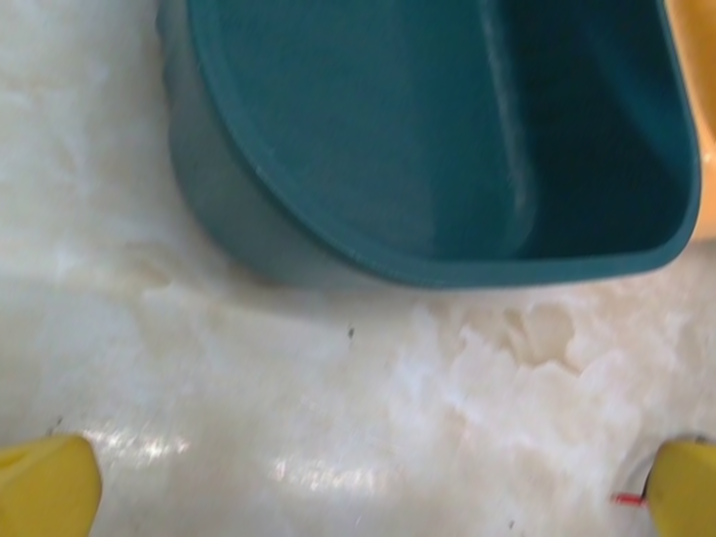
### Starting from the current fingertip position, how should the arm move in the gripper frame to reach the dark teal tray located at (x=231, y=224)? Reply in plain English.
The three-part move needed to put the fingertips on the dark teal tray located at (x=231, y=224) is 33 millimetres to the left, 24 millimetres up and 48 millimetres forward.

